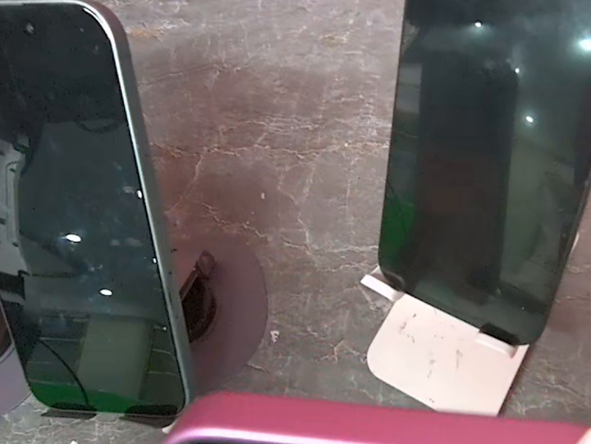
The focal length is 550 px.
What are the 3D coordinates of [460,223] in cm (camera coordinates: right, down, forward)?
(5.8, 0.0, 18.8)

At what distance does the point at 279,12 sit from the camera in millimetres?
404

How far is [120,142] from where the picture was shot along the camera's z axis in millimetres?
213

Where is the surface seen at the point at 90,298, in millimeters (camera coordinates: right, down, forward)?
(-73, 28, 238)

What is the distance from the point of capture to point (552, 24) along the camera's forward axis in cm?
14.7

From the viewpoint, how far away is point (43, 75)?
216 mm

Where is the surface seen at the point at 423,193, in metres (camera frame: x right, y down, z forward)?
(0.046, -0.010, 0.195)

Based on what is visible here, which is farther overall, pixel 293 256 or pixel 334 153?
pixel 334 153

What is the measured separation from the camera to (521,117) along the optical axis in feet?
0.53

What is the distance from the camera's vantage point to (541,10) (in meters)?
0.15

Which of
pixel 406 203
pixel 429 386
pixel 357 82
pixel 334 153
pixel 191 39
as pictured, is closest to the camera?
pixel 406 203

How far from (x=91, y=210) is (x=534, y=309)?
6.35 inches

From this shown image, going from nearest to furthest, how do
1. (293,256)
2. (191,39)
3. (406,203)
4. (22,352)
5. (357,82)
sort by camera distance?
(406,203) → (22,352) → (293,256) → (357,82) → (191,39)

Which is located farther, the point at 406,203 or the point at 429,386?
the point at 429,386

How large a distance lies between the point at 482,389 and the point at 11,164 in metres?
0.19

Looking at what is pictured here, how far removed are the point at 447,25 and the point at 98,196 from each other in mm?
134

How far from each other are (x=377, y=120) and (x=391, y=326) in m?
0.13

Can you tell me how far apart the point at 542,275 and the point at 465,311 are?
35 mm

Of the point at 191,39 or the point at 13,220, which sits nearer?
the point at 13,220

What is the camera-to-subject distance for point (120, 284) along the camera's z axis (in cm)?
23.2

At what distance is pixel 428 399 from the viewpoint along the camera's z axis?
0.766ft

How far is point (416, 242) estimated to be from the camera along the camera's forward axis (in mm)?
204

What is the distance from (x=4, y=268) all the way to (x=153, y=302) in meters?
0.06
